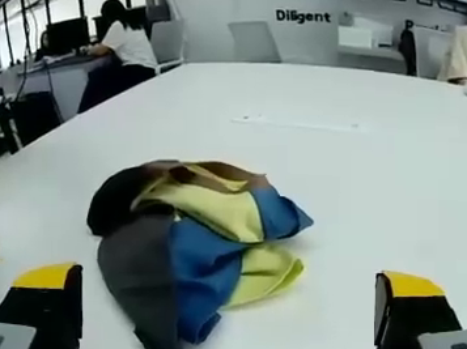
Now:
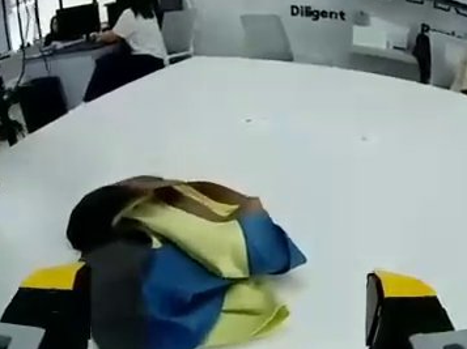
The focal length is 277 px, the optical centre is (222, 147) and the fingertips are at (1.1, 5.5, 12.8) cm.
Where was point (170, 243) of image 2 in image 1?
[189, 217]
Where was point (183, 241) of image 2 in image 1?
[202, 212]
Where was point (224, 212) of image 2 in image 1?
[235, 187]
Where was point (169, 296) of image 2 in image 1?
[194, 260]
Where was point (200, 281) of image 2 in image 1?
[221, 246]
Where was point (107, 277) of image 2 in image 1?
[132, 251]
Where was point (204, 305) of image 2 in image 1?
[226, 267]
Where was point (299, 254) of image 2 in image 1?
[307, 218]
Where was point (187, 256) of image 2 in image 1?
[206, 227]
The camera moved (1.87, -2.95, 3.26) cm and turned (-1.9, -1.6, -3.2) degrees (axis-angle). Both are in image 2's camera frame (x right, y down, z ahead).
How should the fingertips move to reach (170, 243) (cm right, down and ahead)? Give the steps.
Same point in image 1: (189, 217)
Lens distortion: too large to triangulate
Estimated depth ≈ 24.4 cm
Right of the camera ≈ -4.8 cm
Down from the camera ≈ 9.0 cm
Offset = (right, down, depth) − fingertips = (-4.8, 9.0, 24.4) − (1.1, 5.5, 12.8) = (-5.9, 3.5, 11.6) cm
Is that point where the fingertips would close? no
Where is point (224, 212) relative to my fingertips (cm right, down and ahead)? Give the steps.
Same point in image 1: (235, 187)
Lens distortion: small
Without the rotation = (235, 187) rotated by (1.9, 1.6, 3.2) degrees = (241, 179)
Disparity in y = 179 − 212 = -33 px
Pixels from centre = 179 − 147 = 32 px
Depth = (focal length × move down − pixels from centre × move ahead) / disparity = (277 × (-2.95) − 32 × 3.26) / (-33) = (-817.15 − 104.32) / (-33) = -921.47 / (-33) = 27.9 cm
Right of the camera ≈ 0.2 cm
Down from the camera ≈ 6.7 cm
Offset = (right, down, depth) − fingertips = (0.2, 6.7, 27.9) − (1.1, 5.5, 12.8) = (-0.9, 1.2, 15.1) cm
Is that point where the fingertips would close? no
